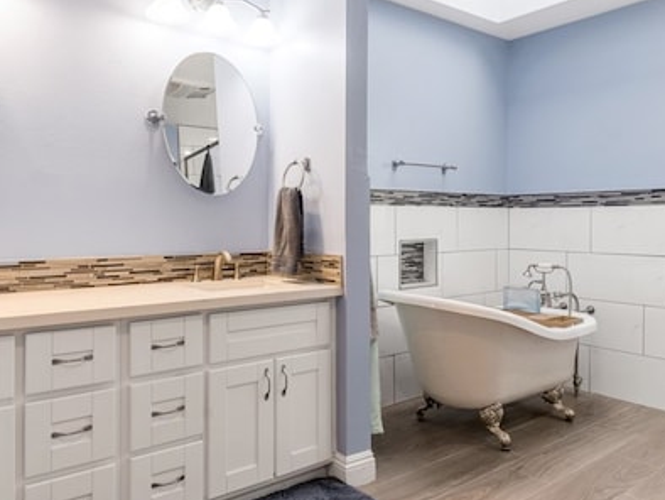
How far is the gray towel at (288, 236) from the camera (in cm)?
252.3
